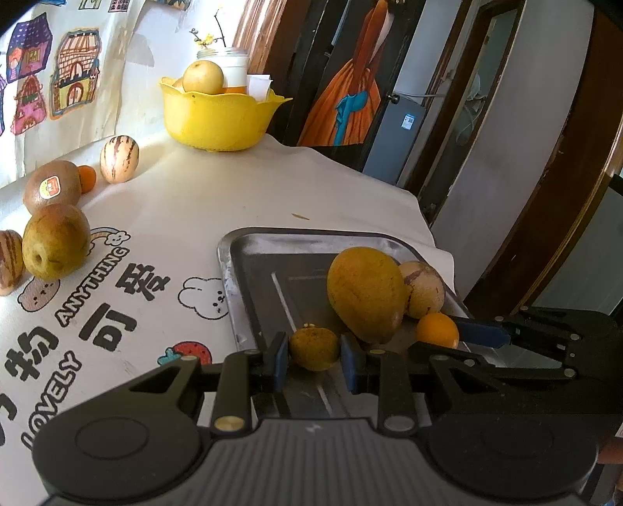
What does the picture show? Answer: A black gripper reaches over a metal tray of fruit on a table with a printed white cover, with more fruit and a yellow bowl nearby.
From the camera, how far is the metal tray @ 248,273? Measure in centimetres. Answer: 21.6 cm.
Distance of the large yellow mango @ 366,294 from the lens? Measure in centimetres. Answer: 17.7 cm.
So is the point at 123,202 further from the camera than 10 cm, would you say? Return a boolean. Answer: True
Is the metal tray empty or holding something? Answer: The metal tray is holding several fruits.
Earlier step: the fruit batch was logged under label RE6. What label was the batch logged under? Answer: The batch was logged under label RE6.
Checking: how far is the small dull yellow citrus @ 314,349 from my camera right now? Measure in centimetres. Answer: 13.6 cm.
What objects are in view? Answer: Fruits, a metal tray, a yellow bowl, a jar, a printed table cover, drawings and a black gripper.
